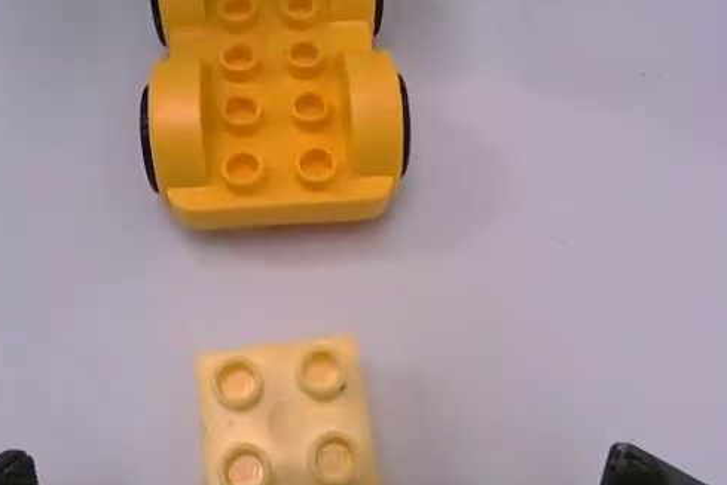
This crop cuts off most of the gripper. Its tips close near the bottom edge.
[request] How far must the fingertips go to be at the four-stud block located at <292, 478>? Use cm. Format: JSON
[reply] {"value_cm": 1.2}
